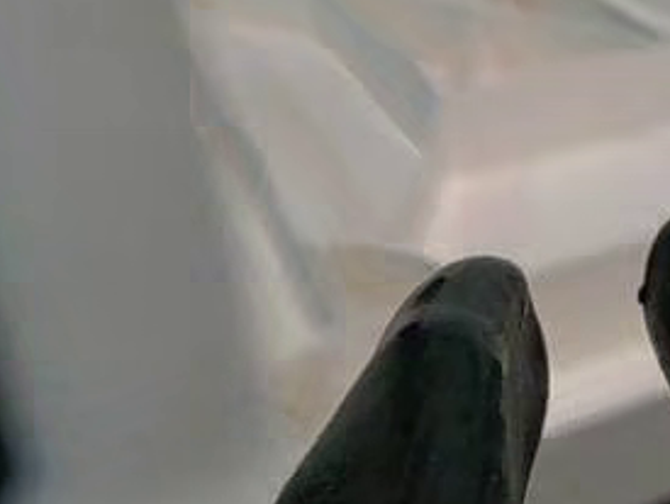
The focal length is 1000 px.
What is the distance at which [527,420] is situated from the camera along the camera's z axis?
0.088 metres

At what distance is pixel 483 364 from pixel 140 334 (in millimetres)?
89

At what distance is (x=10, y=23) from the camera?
0.124m

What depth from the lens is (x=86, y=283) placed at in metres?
0.147

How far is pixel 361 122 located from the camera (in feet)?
1.267

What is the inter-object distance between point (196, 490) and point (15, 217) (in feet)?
0.200

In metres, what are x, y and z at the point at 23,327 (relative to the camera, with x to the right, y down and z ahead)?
(-0.043, 0.010, 0.151)

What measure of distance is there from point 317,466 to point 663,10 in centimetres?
46.3

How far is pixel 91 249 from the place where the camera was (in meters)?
0.144

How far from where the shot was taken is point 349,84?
421mm

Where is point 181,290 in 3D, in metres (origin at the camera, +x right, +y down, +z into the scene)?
(-0.022, 0.006, 0.156)

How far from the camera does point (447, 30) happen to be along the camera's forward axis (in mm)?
446

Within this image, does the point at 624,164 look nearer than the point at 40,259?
No

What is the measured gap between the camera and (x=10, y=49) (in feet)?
0.413

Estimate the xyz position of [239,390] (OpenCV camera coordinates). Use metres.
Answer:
(-0.015, 0.023, 0.172)

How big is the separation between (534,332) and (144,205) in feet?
0.219

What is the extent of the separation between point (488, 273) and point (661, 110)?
297 millimetres

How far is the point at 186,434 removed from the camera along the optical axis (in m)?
0.171

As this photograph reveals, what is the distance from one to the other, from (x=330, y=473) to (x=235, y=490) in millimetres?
114
